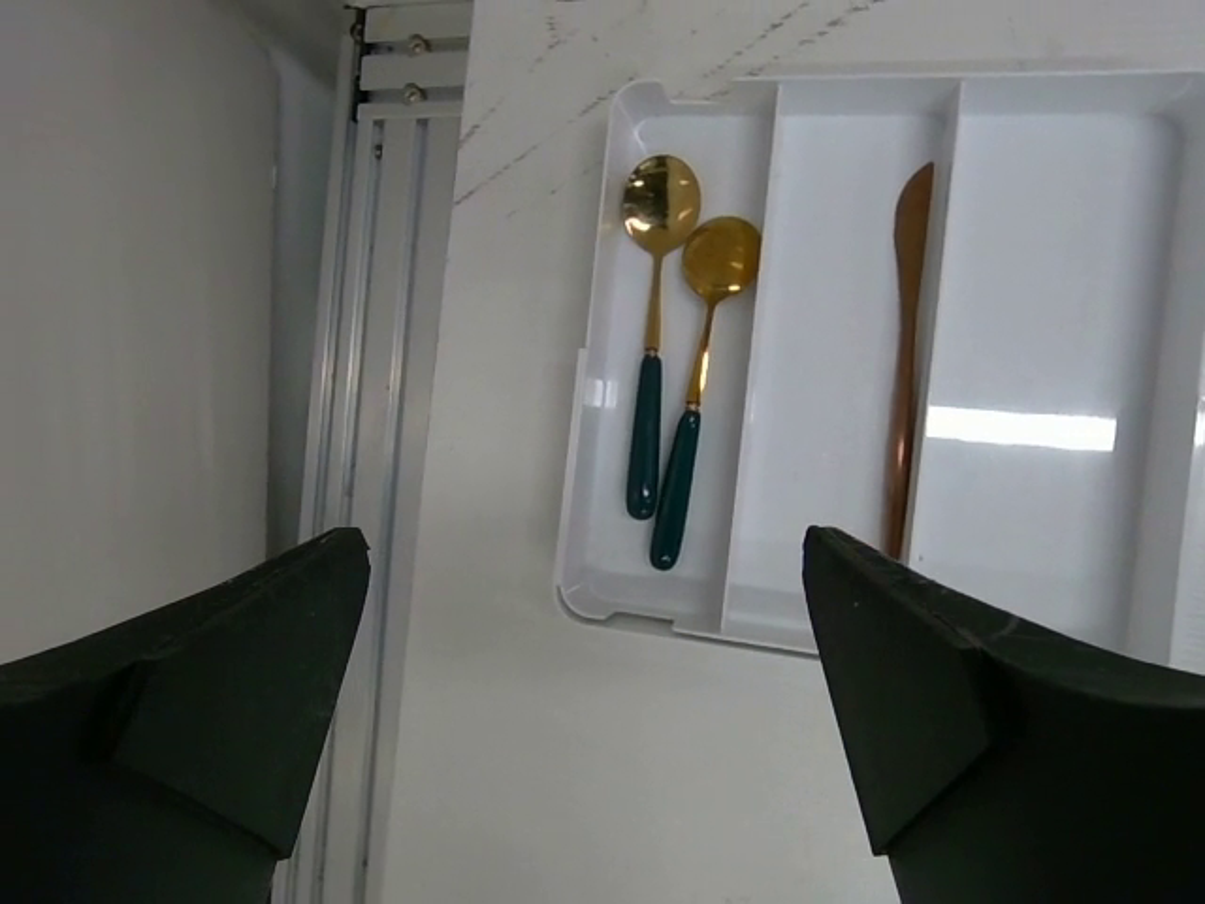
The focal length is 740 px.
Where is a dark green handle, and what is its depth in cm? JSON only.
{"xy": [680, 471], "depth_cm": 37.2}
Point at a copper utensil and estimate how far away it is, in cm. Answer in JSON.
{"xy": [917, 193], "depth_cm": 35.6}
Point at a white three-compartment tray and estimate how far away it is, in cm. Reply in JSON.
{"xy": [1057, 507], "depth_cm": 34.2}
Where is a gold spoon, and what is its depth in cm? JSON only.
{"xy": [722, 253], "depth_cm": 37.2}
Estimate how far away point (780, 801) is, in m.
0.376
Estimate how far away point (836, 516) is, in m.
0.365
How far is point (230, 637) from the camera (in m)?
0.098
